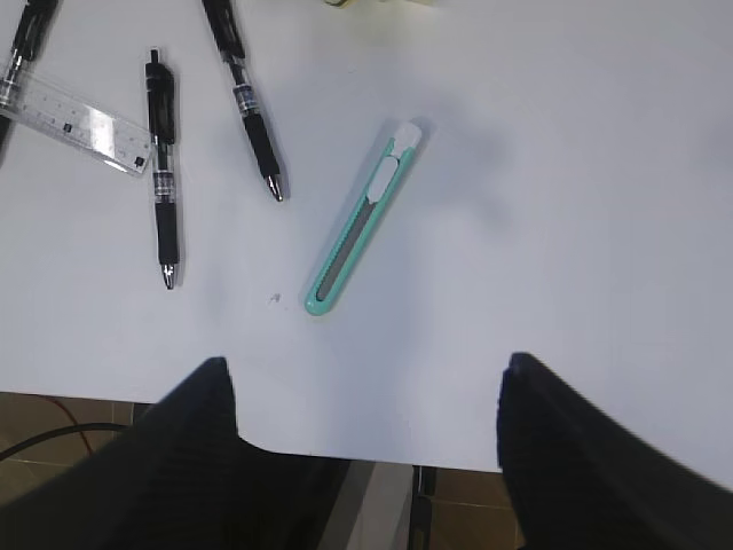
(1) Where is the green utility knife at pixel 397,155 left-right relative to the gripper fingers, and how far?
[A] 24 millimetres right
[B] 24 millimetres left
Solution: A
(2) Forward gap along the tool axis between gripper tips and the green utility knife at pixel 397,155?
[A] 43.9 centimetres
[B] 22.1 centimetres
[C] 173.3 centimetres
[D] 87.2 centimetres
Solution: B
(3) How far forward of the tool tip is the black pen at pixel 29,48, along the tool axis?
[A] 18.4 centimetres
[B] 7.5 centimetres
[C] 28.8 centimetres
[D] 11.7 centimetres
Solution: C
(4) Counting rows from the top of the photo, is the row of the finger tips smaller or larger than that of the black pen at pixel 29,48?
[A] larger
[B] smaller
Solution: A
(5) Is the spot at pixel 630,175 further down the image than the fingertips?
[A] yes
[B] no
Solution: B
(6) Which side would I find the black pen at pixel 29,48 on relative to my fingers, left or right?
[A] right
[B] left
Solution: B
